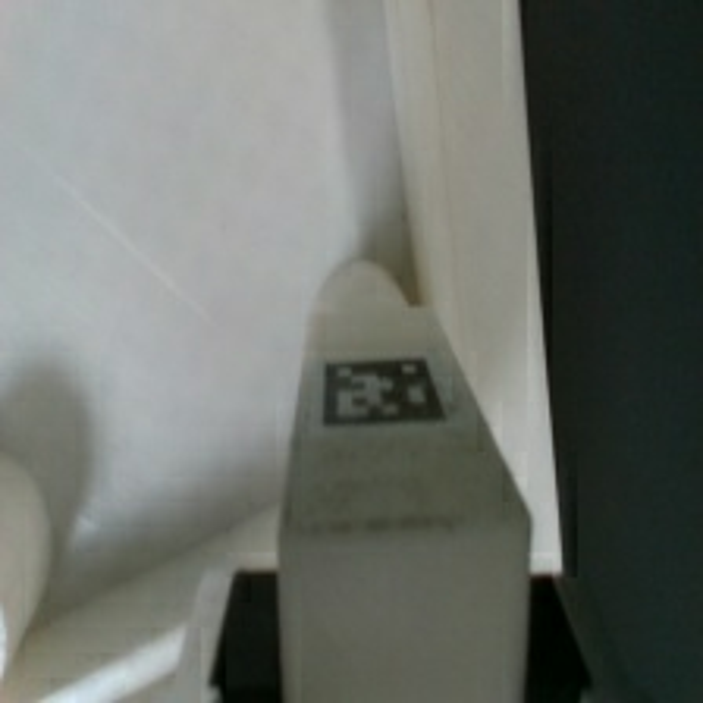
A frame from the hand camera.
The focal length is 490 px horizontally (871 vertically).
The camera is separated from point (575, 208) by 15 cm.
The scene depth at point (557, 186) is 15 cm.
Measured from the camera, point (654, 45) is 15 cm away.
